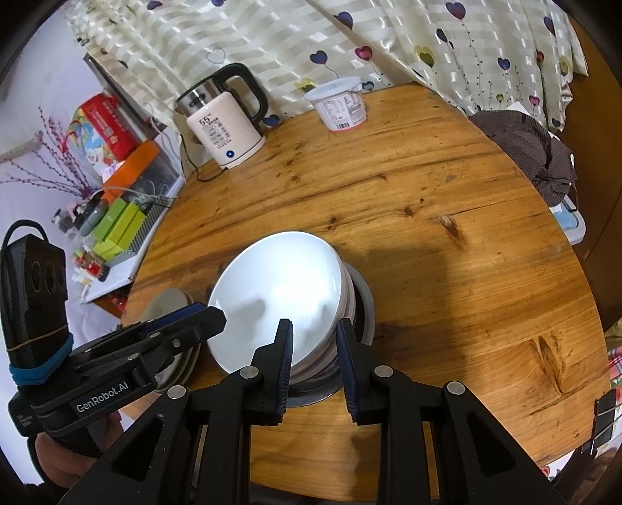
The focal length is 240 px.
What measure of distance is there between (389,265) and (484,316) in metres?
0.100

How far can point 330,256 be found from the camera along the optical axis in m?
0.149

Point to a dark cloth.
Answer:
(536,155)

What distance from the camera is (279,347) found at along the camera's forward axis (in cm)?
9.3

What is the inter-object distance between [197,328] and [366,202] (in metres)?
0.229

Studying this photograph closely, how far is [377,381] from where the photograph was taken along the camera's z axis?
72 millimetres

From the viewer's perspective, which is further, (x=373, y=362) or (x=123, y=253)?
(x=123, y=253)

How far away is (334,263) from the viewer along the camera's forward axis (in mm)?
145

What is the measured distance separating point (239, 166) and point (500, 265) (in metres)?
0.549

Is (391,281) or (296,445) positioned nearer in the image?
(296,445)

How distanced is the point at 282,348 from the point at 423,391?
2.24 inches

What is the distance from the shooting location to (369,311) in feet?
0.514

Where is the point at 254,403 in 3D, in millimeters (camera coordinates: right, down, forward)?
(-18, 45, 66)

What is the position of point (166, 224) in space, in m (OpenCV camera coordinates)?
(-0.386, -0.105, 0.551)

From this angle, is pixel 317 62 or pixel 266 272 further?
pixel 317 62

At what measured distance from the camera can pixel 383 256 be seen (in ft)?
0.737

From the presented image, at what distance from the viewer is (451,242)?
0.649 feet

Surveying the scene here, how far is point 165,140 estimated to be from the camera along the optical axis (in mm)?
685
